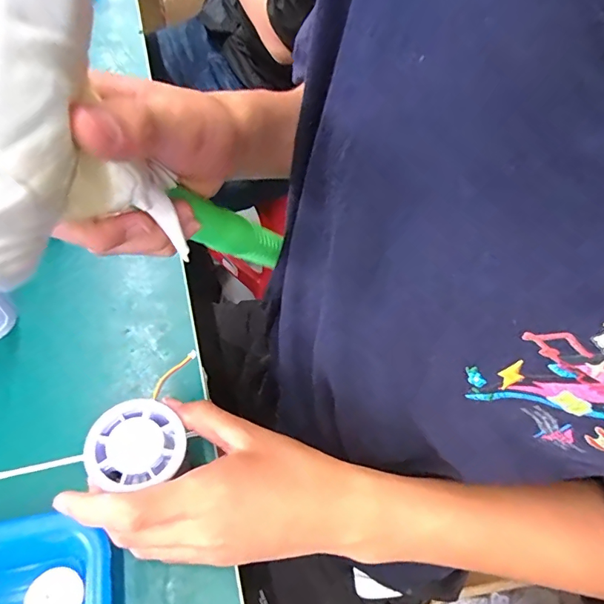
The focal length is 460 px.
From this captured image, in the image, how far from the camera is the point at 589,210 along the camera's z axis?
17.0 centimetres

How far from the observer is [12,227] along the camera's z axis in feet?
0.431

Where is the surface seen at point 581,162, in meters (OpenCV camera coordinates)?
(0.097, -0.048, 0.167)

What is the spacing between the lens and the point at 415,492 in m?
0.283

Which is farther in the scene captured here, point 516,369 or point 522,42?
point 516,369

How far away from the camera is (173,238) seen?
219 mm

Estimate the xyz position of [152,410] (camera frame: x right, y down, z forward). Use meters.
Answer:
(-0.093, 0.068, 0.275)

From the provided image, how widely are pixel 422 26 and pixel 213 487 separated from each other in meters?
0.246

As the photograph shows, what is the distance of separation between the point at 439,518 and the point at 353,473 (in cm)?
5.7

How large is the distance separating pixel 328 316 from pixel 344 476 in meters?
0.099

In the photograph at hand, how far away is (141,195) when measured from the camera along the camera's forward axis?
0.197 m

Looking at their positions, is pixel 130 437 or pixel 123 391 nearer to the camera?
pixel 130 437

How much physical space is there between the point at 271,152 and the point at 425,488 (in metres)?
0.238

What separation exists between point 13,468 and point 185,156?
0.812 feet

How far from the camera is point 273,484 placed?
0.812ft

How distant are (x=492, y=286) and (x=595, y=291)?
3.7 cm

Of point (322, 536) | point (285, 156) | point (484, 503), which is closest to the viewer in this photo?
point (322, 536)

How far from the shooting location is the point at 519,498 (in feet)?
0.944

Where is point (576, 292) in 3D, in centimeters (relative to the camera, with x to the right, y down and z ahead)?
(10.4, -0.3, 18.1)

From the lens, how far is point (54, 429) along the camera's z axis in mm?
313

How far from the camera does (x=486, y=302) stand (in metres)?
0.205

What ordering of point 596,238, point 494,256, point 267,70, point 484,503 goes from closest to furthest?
point 596,238 < point 494,256 < point 484,503 < point 267,70
